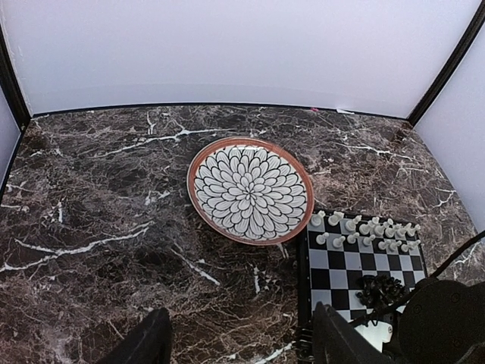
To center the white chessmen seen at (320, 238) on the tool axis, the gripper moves 128 millimeters right and 148 millimeters down.
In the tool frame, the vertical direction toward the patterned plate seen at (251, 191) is down.
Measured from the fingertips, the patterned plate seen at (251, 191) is 341 millimeters away.
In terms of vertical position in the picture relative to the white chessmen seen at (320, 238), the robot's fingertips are further down.
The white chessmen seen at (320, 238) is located 322 millimeters from the end effector's fingertips.
